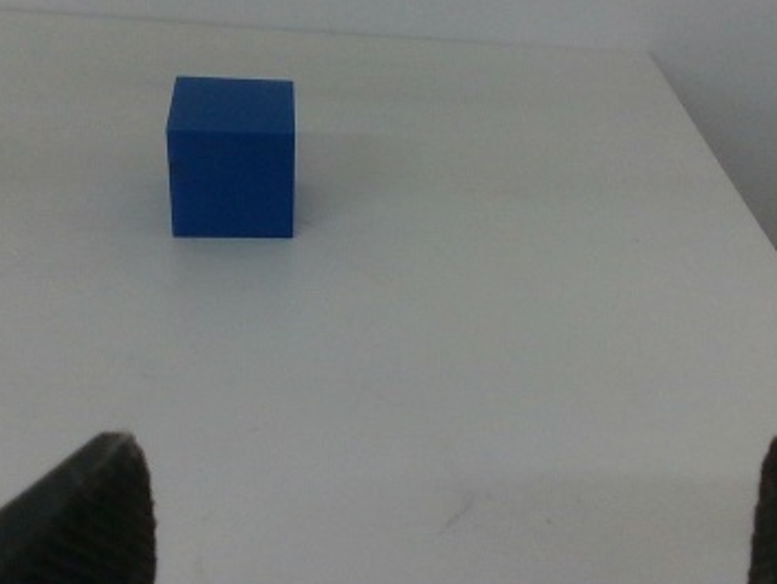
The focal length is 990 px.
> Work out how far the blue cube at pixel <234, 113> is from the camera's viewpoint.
Its depth is about 0.421 m.
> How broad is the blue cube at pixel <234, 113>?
Best guess: 0.051 m.
